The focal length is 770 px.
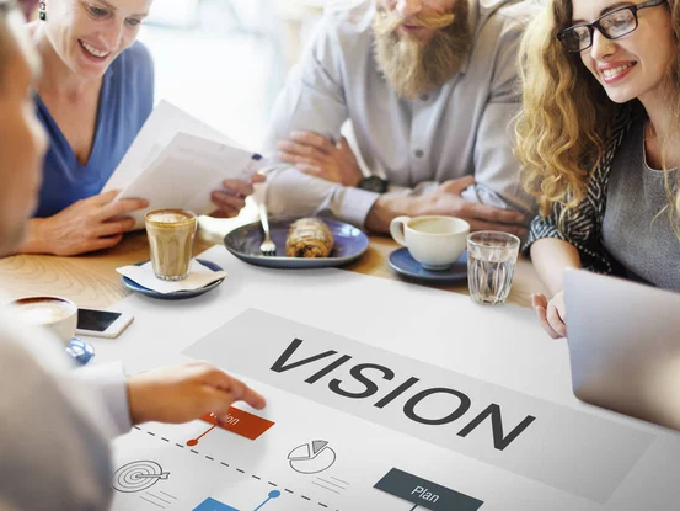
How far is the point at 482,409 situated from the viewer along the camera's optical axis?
1057 mm

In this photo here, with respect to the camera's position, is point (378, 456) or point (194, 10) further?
point (194, 10)

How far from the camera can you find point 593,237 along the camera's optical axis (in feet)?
5.24

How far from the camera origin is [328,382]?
1.12 meters

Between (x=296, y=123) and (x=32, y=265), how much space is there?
30.2 inches

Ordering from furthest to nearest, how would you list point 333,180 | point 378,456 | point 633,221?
point 333,180, point 633,221, point 378,456

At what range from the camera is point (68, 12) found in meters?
1.65

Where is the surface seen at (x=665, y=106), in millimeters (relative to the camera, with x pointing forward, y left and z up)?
(1428, -602, 275)

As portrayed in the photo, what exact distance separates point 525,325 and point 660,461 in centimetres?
39

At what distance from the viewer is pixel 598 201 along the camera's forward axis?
61.5 inches

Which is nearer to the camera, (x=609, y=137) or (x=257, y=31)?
(x=609, y=137)

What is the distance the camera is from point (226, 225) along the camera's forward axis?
178cm

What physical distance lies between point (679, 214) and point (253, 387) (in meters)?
0.82

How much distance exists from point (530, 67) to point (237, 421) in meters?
0.97

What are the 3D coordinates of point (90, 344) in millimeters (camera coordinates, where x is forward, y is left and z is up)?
(1192, 384, -136)

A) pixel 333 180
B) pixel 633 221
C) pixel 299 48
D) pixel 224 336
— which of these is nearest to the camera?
pixel 224 336

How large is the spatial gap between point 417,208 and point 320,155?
0.32 m

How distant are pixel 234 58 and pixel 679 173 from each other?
91.3 inches

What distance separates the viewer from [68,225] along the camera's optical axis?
1.56 meters

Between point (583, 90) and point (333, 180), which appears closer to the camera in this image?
point (583, 90)

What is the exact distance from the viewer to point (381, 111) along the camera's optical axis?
2027 millimetres

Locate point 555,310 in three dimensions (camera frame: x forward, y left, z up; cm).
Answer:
(123, -34, -9)

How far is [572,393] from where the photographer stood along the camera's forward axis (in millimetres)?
1101
